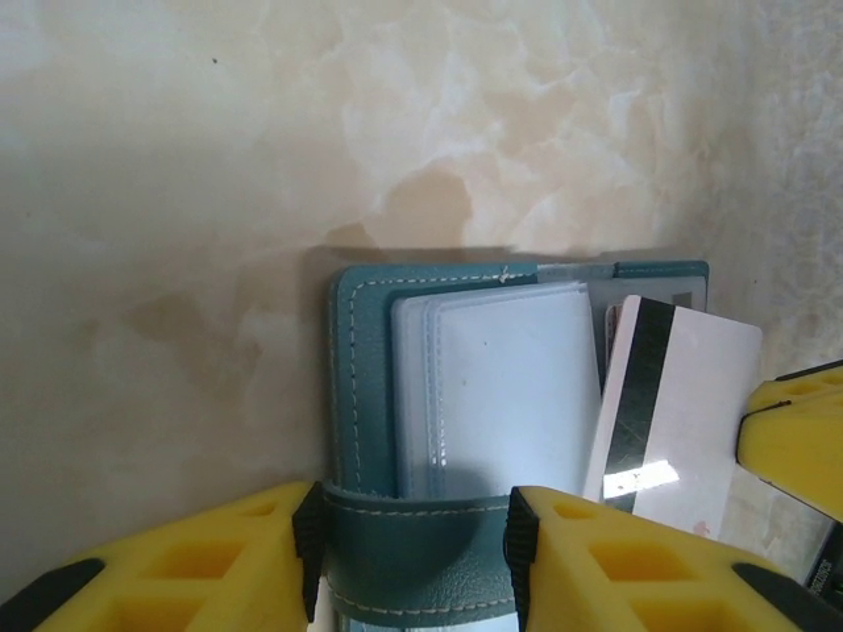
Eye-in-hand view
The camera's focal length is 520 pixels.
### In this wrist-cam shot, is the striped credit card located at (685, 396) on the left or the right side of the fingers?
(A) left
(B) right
(B) right

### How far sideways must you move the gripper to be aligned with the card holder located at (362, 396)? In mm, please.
10 mm to the left

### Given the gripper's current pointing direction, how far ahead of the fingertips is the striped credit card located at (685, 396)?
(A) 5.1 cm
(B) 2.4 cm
(A) 5.1 cm

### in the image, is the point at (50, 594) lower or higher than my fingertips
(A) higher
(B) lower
(B) lower

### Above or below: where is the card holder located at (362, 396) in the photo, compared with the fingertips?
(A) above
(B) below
(A) above

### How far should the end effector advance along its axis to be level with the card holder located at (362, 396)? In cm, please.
1.1 cm

